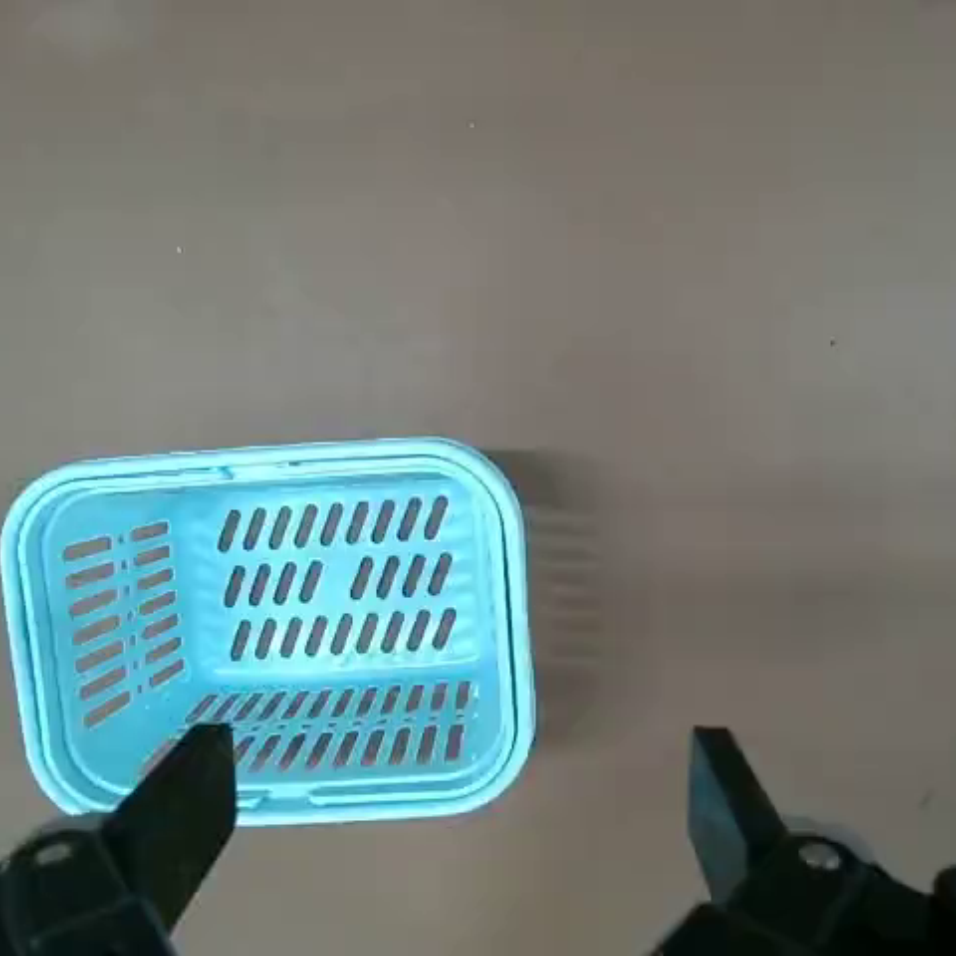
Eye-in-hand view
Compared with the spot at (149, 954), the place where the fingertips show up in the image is higher.
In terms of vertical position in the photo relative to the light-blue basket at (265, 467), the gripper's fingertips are further down.
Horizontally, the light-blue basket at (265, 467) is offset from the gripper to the left.
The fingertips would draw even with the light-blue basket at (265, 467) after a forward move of 0.317 meters.
